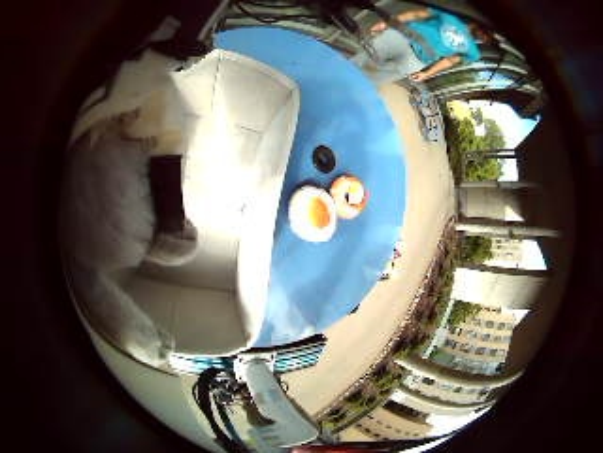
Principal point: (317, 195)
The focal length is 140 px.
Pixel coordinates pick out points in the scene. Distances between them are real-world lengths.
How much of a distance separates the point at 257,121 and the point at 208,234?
0.198 metres

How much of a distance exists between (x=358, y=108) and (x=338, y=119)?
0.139 meters

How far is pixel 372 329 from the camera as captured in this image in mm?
2041

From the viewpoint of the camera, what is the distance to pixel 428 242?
333.1 centimetres

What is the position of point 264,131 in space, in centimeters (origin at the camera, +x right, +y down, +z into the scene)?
(-8.8, -13.6, 21.9)

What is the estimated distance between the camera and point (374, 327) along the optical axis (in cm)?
207.5

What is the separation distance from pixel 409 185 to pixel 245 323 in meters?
2.978

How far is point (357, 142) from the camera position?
1.393 ft

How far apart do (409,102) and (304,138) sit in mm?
4409

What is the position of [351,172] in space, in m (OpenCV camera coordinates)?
(0.110, -0.110, 0.413)

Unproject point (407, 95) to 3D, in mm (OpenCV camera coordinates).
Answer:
(2548, -3119, 2728)

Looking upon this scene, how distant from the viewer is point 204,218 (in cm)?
17.1

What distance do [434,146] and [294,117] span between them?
581.7 centimetres

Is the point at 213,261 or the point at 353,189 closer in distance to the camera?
the point at 213,261

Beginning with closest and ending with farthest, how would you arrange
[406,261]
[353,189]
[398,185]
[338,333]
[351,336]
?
[353,189], [398,185], [338,333], [351,336], [406,261]

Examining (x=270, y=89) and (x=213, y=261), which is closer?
(x=270, y=89)

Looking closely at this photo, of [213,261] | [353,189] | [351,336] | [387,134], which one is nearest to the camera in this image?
[213,261]

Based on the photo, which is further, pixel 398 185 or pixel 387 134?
pixel 398 185

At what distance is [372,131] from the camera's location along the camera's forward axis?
470mm

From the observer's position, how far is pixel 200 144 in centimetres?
15.5

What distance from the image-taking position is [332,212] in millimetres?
300

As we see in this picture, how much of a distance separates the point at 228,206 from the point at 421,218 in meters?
3.669

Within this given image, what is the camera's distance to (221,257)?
8.63 inches
